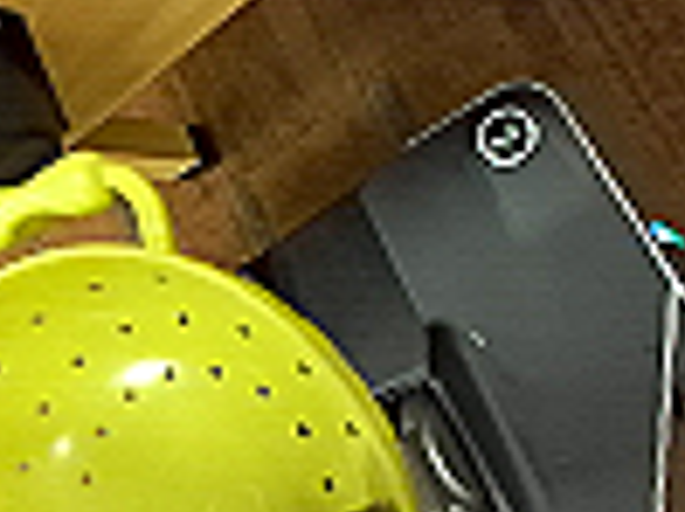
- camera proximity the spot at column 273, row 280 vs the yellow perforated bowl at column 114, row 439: The yellow perforated bowl at column 114, row 439.
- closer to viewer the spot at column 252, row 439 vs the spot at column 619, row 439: The spot at column 252, row 439.
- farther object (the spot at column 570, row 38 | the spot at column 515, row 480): The spot at column 570, row 38.
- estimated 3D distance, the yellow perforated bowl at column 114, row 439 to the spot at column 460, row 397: 0.520 m.
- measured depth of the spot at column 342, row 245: 0.735 m.
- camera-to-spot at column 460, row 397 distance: 0.633 m.
